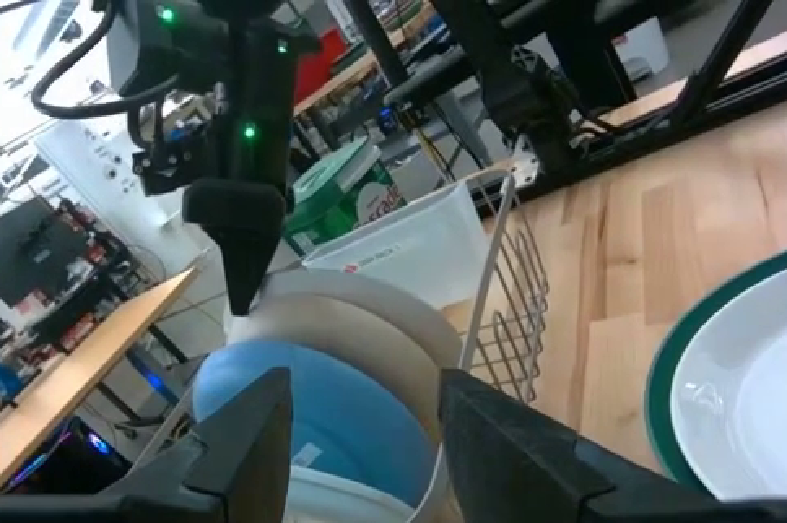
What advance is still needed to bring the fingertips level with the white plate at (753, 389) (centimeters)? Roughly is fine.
17
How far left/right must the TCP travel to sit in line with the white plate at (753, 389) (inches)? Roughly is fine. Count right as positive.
10
